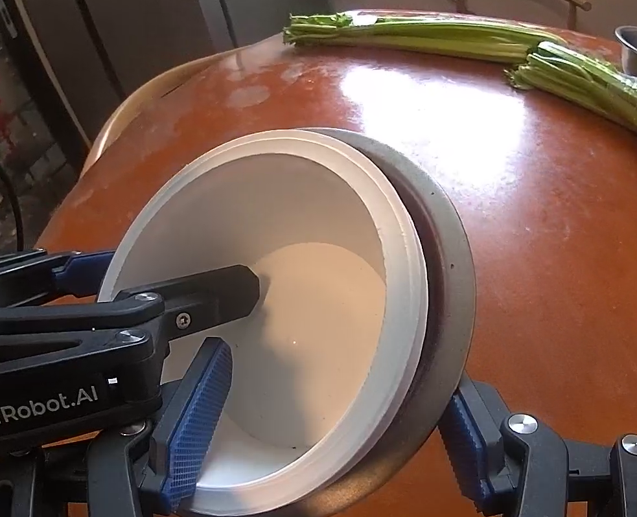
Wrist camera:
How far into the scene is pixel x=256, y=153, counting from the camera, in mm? Looks like 117 mm.
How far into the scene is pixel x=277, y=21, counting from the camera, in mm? Looks like 1018 mm.
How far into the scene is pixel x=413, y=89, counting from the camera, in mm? Looks like 417 mm.
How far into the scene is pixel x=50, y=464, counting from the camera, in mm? Looks like 66 mm.
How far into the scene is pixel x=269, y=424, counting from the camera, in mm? Looks like 125 mm.
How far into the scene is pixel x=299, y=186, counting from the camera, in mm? Looks like 122 mm.
